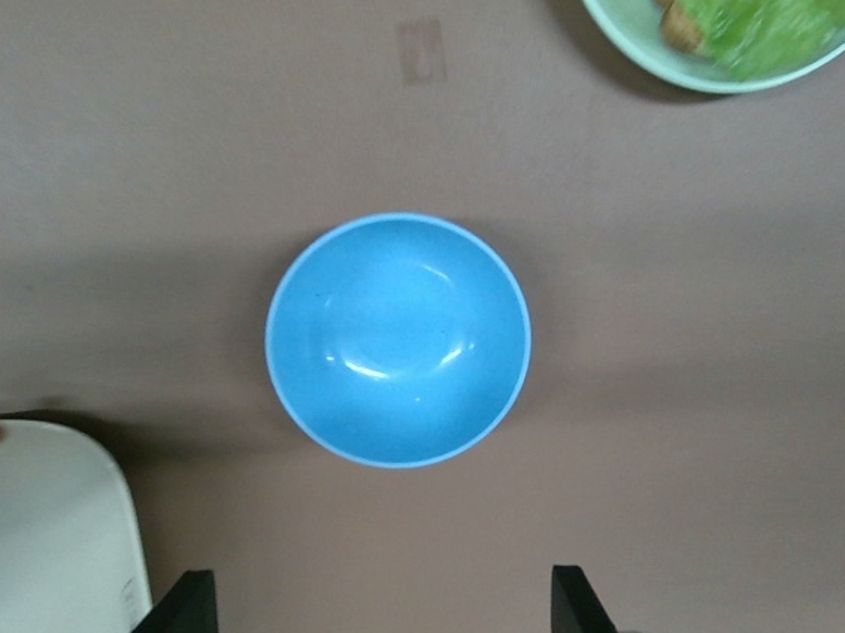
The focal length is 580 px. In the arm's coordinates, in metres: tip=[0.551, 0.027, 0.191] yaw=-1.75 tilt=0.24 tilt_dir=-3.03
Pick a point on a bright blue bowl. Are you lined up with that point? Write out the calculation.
Bright blue bowl: at (397, 339)
Going straight down, the gripper lands at: (382, 371)
Gap right in the image ≈ 0.010 m
Gap up in the image ≈ 0.019 m
Image right, in the arm's axes = (cos(yaw), sin(yaw)) = (cos(-1.75), sin(-1.75)) = (-0.178, -0.984)
Image up, in the arm's axes = (-sin(yaw), cos(yaw)) = (0.984, -0.178)
Move = gap right × image right + gap up × image up = 0.010 × (-0.178, -0.984) + 0.019 × (0.984, -0.178) = (0.017, -0.013) m
Target = tip + move = (0.551, 0.027) + (0.017, -0.013) = (0.568, 0.014) m
Distance to move = √(0.017² + (-0.013)²) = 0.021 m
Lined up (within 0.02 m)? 0.021 ≥ 0.02, so no
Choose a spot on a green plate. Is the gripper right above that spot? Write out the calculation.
Green plate: at (642, 50)
Going straight down, the gripper lands at: (382, 371)
Gap right in the image ≈ 0.138 m
Gap up in the image ≈ 0.168 m
Image right, in the arm's axes = (cos(yaw), sin(yaw)) = (cos(-1.75), sin(-1.75)) = (-0.178, -0.984)
Image up, in the arm's axes = (-sin(yaw), cos(yaw)) = (0.984, -0.178)
Move = gap right × image right + gap up × image up = 0.138 × (-0.178, -0.984) + 0.168 × (0.984, -0.178) = (0.141, -0.166) m
Target = tip + move = (0.551, 0.027) + (0.141, -0.166) = (0.692, -0.139) m
Distance to move = √(0.141² + (-0.166)²) = 0.218 m
Lined up (within 0.02 m)? 0.218 ≥ 0.02, so no
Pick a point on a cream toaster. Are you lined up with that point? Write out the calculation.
Cream toaster: at (30, 551)
Going straight down, the gripper lands at: (382, 371)
Gap right in the image ≈ -0.166 m
Gap up in the image ≈ -0.053 m
Image right, in the arm's axes = (cos(yaw), sin(yaw)) = (cos(-1.75), sin(-1.75)) = (-0.178, -0.984)
Image up, in the arm's axes = (-sin(yaw), cos(yaw)) = (0.984, -0.178)
Move = gap right × image right + gap up × image up = -0.166 × (-0.178, -0.984) + (-0.053) × (0.984, -0.178) = (-0.023, 0.173) m
Target = tip + move = (0.551, 0.027) + (-0.023, 0.173) = (0.528, 0.200) m
Distance to move = √((-0.023)² + 0.173²) = 0.175 m
Lined up (within 0.02 m)? 0.175 ≥ 0.02, so no
